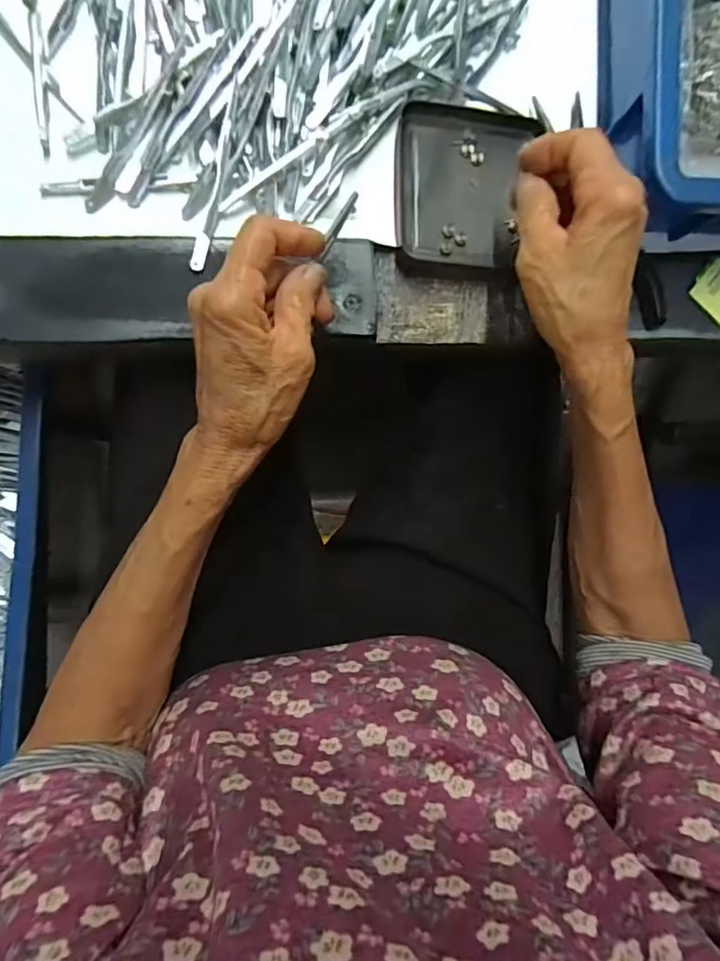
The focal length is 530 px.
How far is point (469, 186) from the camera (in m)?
0.329
